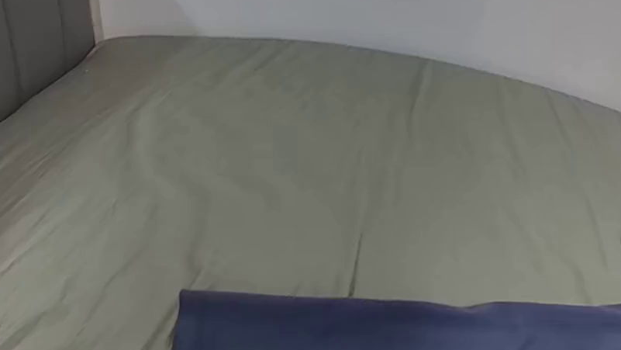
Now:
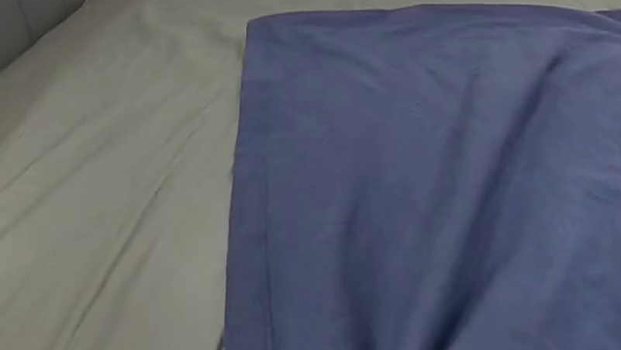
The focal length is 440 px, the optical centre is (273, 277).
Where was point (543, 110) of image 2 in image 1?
out of view
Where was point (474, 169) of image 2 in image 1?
out of view
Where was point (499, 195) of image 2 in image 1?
out of view
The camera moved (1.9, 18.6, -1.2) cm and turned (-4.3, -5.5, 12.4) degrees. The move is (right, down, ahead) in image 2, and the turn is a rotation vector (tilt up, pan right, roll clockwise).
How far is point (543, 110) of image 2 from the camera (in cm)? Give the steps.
In image 1: out of view, so can't triangulate
Estimated depth ≈ 24.8 cm
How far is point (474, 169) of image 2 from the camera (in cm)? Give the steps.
In image 1: out of view, so can't triangulate
Estimated depth ≈ 21.8 cm
